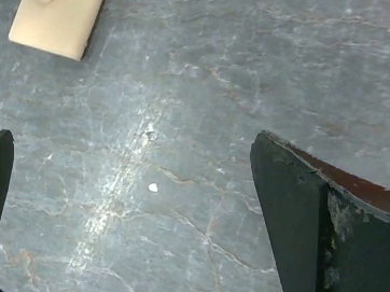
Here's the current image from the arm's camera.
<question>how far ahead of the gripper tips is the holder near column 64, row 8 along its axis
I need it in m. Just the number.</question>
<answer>0.208</answer>
